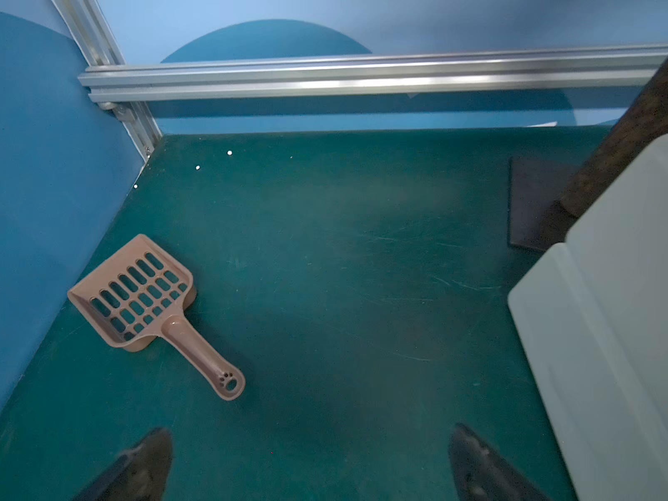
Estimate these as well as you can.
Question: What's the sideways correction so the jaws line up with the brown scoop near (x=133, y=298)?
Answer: 6.8 in left.

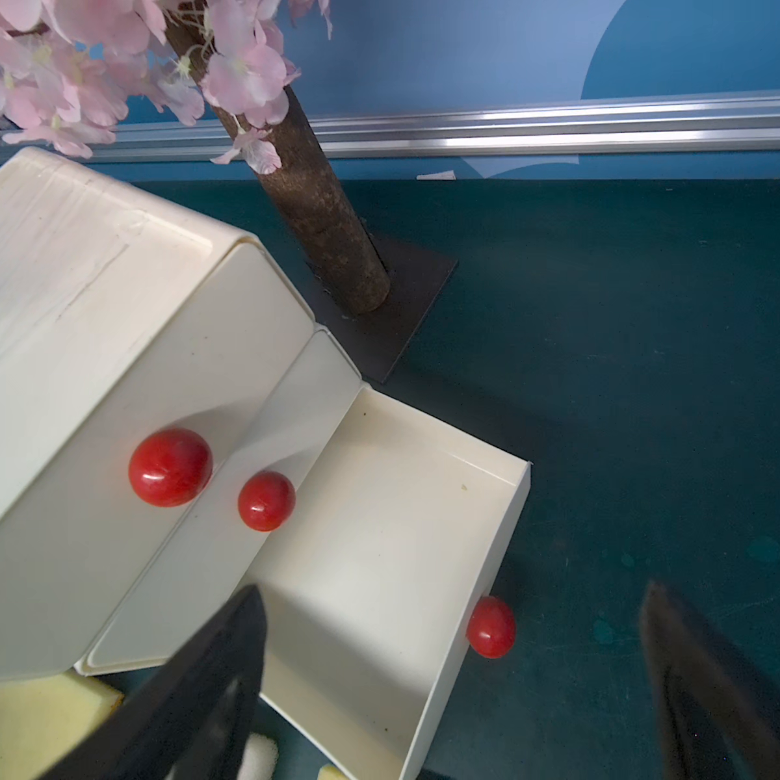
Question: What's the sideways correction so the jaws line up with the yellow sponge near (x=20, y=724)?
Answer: 12.2 in left.

